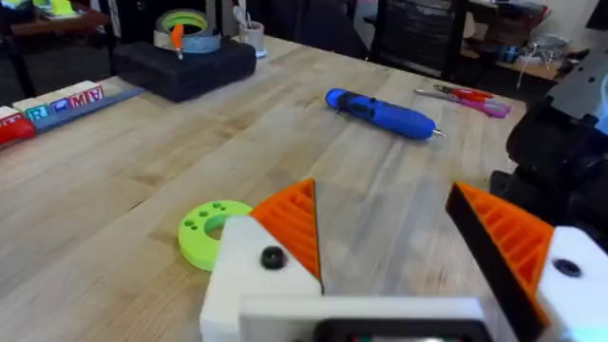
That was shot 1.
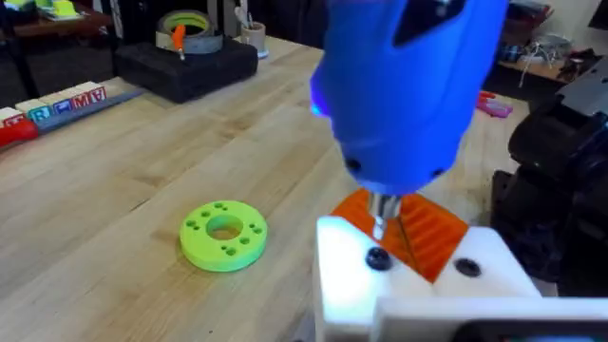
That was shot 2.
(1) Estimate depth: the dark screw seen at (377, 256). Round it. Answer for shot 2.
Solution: 11 centimeters.
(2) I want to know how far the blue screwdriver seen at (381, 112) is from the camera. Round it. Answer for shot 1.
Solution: 61 centimeters.
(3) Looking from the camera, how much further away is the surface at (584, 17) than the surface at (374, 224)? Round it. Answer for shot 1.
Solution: 142 centimeters.
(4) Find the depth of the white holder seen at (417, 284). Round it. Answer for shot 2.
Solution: 10 centimeters.
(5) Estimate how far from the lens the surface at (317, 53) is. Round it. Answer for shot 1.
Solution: 96 centimeters.
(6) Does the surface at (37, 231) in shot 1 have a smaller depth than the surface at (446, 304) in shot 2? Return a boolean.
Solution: False
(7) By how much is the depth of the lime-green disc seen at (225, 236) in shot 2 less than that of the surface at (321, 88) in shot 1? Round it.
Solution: 38 centimeters.
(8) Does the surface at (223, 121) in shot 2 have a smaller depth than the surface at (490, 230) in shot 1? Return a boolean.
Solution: False
